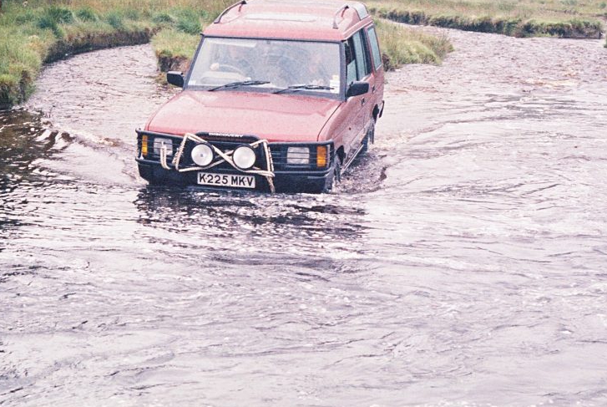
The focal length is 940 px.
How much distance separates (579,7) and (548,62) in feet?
136

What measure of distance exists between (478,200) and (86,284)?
5.16 meters

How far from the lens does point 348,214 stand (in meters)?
9.85

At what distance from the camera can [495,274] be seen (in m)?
8.09

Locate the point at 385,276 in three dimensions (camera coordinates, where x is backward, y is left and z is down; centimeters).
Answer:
(-793, -68, 61)

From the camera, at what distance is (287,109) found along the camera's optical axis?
10.0 m

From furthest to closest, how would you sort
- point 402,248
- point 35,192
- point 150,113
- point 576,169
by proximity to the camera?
point 150,113, point 576,169, point 35,192, point 402,248

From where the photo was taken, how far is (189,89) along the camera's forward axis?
35.1ft

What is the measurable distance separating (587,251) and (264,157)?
3236 millimetres

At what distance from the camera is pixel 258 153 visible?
955 centimetres

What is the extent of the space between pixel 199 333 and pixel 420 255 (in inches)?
110

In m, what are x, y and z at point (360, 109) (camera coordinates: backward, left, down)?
(-11.50, -0.69, -1.15)

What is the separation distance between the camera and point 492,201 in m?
10.8

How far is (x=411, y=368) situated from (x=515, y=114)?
12.8 m

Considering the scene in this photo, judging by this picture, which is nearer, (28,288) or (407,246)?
(28,288)

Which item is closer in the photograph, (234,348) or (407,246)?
(234,348)

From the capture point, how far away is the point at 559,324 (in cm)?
694

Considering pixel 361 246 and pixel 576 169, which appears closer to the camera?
pixel 361 246

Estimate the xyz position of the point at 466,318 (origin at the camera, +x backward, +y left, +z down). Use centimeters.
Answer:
(-698, -119, 84)

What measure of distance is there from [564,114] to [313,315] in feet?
41.4

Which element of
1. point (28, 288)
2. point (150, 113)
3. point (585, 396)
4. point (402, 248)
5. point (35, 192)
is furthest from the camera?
point (150, 113)

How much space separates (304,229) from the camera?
921 cm

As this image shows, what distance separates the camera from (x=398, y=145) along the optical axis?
571 inches
